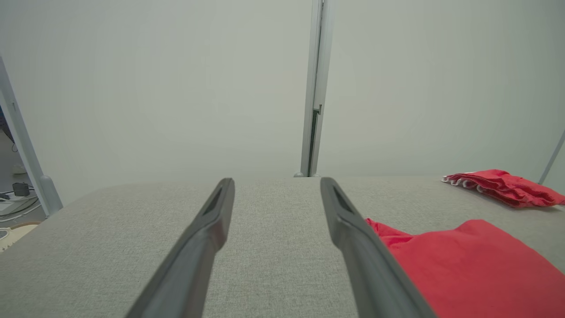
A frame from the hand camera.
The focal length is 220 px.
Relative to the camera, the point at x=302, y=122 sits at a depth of 76.7 cm.
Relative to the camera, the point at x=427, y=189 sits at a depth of 47.0 cm.
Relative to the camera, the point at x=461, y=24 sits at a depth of 65.0 cm.
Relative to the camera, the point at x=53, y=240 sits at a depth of 29.8 cm.
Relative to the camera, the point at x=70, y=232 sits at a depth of 31.3 cm.
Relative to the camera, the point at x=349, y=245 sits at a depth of 7.2 cm.
